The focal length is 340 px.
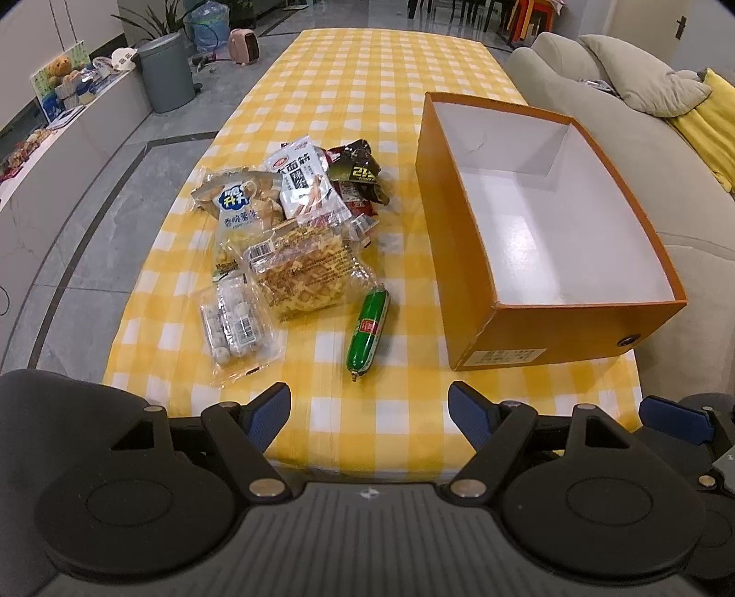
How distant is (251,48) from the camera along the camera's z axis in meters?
1.46

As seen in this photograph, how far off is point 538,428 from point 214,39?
277.5cm

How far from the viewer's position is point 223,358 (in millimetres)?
287

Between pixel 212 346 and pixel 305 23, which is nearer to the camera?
pixel 212 346

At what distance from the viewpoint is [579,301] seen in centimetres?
33.6

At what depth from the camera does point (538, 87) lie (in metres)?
0.81

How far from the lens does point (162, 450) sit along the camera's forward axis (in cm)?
6.6

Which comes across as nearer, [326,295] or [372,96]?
[326,295]

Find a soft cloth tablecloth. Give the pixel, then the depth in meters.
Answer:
(367, 91), 0.549 meters

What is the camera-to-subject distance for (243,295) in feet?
1.04

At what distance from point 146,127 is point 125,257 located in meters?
0.89

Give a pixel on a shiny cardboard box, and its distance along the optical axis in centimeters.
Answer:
[463,258], 25.8 centimeters

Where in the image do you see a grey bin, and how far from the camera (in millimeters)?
[165,70], 1110 millimeters

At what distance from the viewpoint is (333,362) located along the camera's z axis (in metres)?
0.30

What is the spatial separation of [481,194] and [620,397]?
11.65 inches

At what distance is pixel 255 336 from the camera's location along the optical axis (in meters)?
0.29

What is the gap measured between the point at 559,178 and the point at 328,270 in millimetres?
360

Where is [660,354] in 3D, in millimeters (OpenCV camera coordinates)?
(453, 77, 390)

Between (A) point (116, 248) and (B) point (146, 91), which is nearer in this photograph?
(A) point (116, 248)

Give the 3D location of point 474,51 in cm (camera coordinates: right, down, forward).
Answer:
(29.6, -73.1, 75.0)

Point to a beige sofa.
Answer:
(679, 152)
